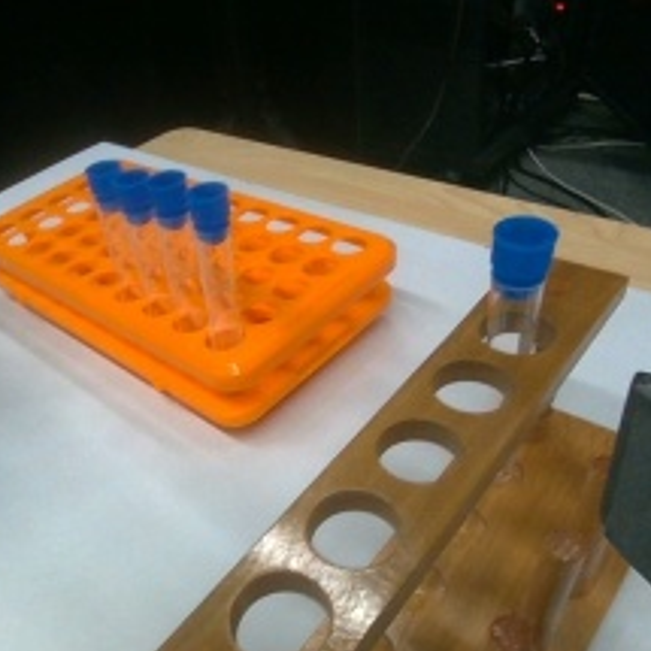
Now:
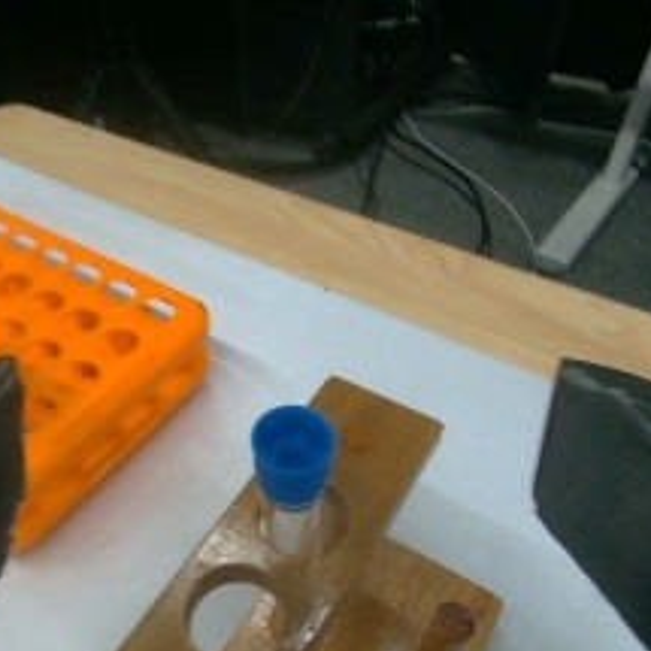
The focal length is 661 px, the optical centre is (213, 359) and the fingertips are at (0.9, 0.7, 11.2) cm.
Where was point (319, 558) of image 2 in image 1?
[532, 355]
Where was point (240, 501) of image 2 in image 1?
[462, 326]
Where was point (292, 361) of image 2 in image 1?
[463, 300]
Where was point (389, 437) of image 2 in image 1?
[582, 286]
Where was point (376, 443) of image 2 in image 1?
[571, 290]
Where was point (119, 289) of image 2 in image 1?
[311, 235]
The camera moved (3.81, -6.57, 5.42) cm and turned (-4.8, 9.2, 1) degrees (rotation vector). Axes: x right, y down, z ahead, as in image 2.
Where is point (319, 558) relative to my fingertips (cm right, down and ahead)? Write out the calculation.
Same point in image 1: (532, 355)
Lens distortion: small
With the camera's turn undone = (532, 355) rotated by (4.8, -9.2, -1) degrees = (410, 297)
Disparity in y = 297 - 558 = -261 px
Pixels from centre = 297 - 359 = -62 px
Depth = (focal length × move down - pixels from centre × move ahead) / disparity = (661 × (-6.57) - (-62) × 5.42) / (-261) = (-4342.77 - (-336.04)) / (-261) = -4006.73 / (-261) = 15.4 cm
Right of the camera = (x - centre x) × depth / focal length = (319 - 213) × 15.4 / 661 = 2.5 cm
Down from the camera = (y - centre y) × depth / focal length = (558 - 359) × 15.4 / 661 = 4.6 cm
From the fingertips = (right, down, depth) - fingertips = (2.5, 4.6, 15.4) - (0.9, 0.7, 11.2) = (1.6, 3.9, 4.2) cm
Between the fingers? no
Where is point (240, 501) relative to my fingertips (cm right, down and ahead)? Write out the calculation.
Same point in image 1: (462, 326)
Lens distortion: small
With the camera's turn undone = (462, 326) rotated by (4.8, -9.2, -1) degrees = (347, 269)
Disparity in y = 269 - 501 = -232 px
Pixels from centre = 269 - 359 = -90 px
Depth = (focal length × move down - pixels from centre × move ahead) / disparity = (661 × (-6.57) - (-90) × 5.42) / (-232) = (-4342.77 - (-487.8)) / (-232) = -3854.97 / (-232) = 16.6 cm
Right of the camera = (x - centre x) × depth / focal length = (240 - 213) × 16.6 / 661 = 0.7 cm
Down from the camera = (y - centre y) × depth / focal length = (501 - 359) × 16.6 / 661 = 3.6 cm
From the fingertips = (right, down, depth) - fingertips = (0.7, 3.6, 16.6) - (0.9, 0.7, 11.2) = (-0.2, 2.9, 5.4) cm
Between the fingers? no
